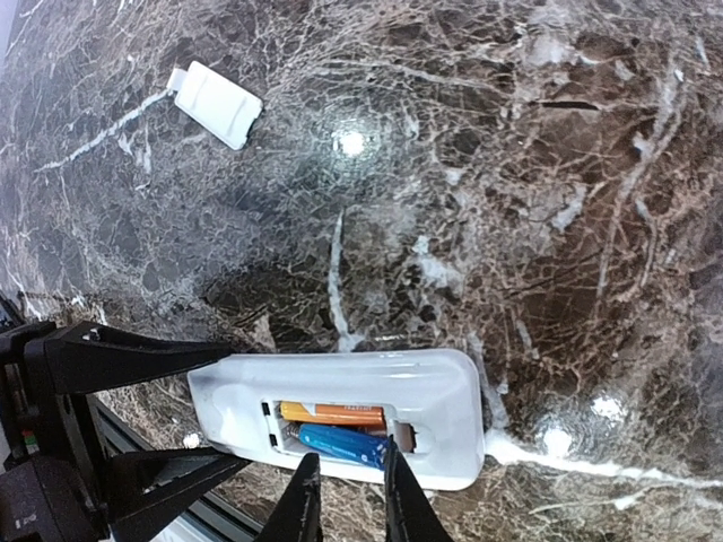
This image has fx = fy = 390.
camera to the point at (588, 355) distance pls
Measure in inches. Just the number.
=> 4.1
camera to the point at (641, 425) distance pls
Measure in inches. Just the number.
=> 3.8
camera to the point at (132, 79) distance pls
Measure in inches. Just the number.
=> 7.3
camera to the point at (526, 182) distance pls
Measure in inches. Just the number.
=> 4.2
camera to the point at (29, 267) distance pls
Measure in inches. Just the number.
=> 12.3
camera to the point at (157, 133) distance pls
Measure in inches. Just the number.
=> 7.0
